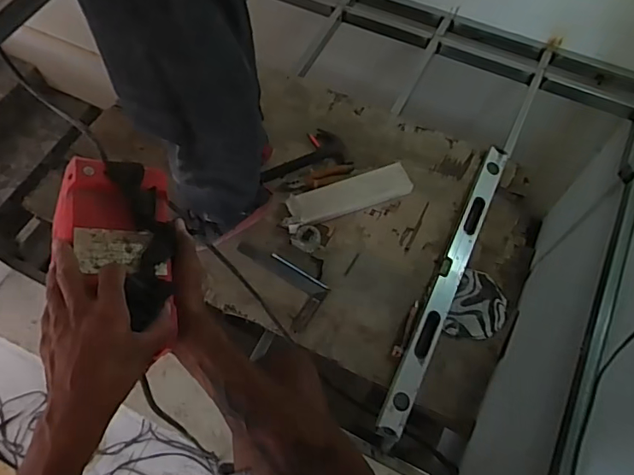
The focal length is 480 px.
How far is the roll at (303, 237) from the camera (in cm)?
117.6
